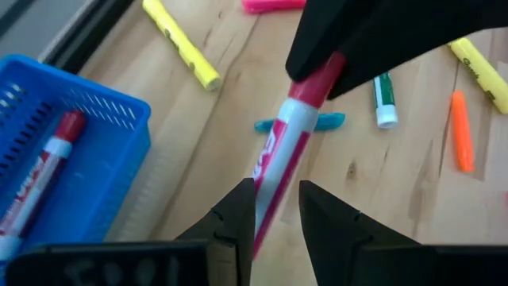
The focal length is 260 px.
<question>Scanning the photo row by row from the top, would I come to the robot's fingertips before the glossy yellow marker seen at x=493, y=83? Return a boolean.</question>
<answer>False.</answer>
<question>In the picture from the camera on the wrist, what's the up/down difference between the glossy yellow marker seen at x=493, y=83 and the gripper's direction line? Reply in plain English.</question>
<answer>Roughly 2.4 centimeters up.</answer>
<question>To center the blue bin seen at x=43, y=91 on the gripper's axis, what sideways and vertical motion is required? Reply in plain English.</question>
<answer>It's 18.3 centimeters left and 2.6 centimeters up.</answer>
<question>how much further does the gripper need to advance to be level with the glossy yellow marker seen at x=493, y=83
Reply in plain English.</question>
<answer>About 18.2 centimeters.</answer>
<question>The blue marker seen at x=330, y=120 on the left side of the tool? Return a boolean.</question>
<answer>false</answer>
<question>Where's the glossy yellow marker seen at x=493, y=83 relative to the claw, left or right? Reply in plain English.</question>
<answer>Confirmed: right.</answer>
